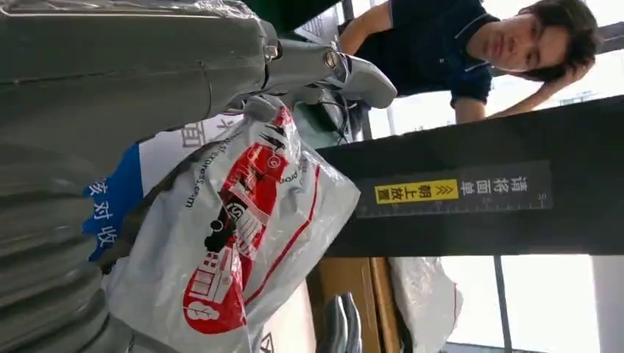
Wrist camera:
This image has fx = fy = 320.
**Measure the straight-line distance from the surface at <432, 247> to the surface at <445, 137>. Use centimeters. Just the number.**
12.8

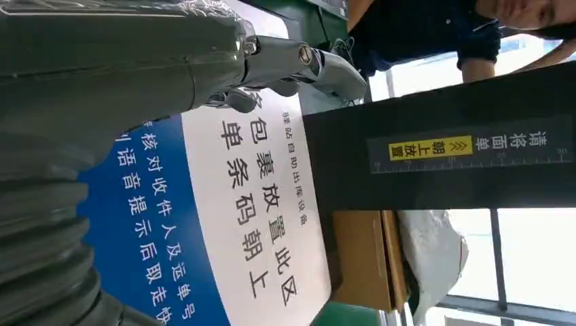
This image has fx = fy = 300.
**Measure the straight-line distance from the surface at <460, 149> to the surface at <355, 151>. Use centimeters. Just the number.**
12.7

